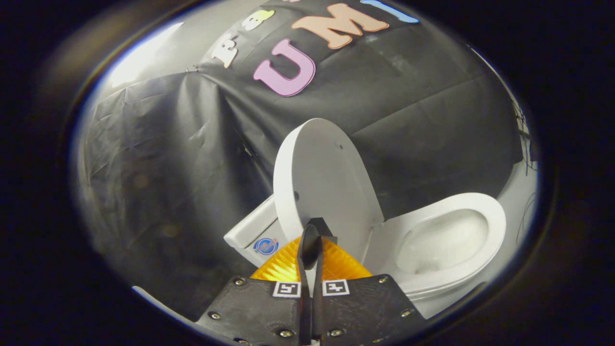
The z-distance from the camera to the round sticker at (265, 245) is 324 millimetres.
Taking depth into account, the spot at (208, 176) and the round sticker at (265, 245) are 610 millimetres apart.
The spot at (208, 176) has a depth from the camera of 709 millimetres.
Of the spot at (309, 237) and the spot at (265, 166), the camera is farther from the spot at (265, 166).
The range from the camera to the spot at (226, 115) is 790 millimetres.
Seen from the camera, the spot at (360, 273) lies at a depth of 82 millimetres.
